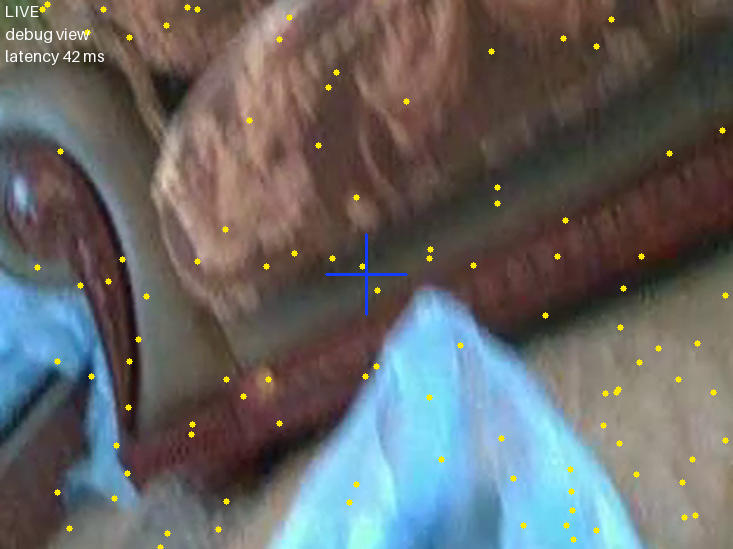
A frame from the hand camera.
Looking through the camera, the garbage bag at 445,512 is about 46.2 centimeters away.
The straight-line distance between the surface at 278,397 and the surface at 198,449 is 15.9 centimeters.
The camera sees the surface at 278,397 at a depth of 112.6 centimeters.
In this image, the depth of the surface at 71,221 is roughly 109.6 centimeters.
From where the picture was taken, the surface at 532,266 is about 97.2 centimeters away.
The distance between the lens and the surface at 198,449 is 118.0 centimeters.
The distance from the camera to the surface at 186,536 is 126.9 centimeters.
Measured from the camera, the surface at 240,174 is 94.7 centimeters away.
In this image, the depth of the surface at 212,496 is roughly 131.4 centimeters.
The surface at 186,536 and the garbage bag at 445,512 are 90.9 centimeters apart.
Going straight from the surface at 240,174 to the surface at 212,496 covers 54.2 centimeters.
